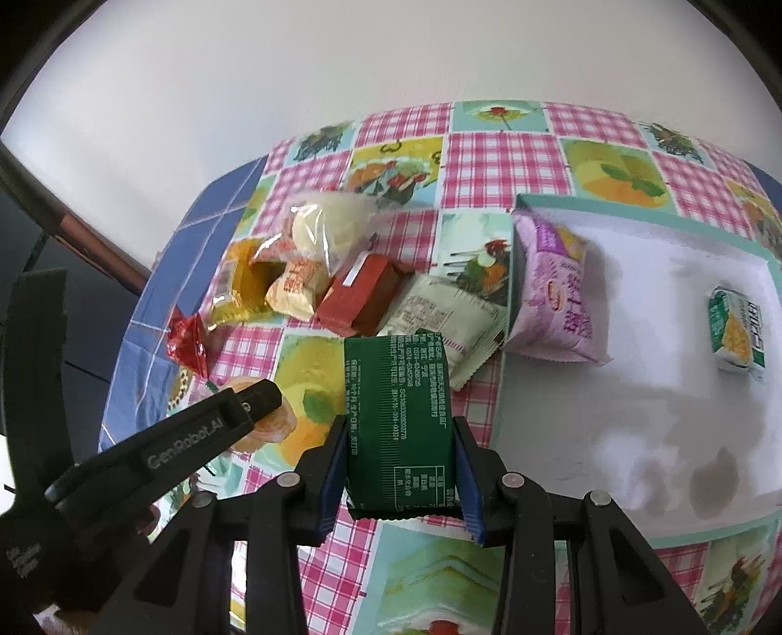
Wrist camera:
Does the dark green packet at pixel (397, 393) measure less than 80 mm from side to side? Yes.
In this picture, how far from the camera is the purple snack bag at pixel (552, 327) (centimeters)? About 14.2 cm.
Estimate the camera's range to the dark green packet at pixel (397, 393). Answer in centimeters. About 10.8 cm.
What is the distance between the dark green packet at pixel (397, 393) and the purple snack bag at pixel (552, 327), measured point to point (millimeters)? About 91 mm.
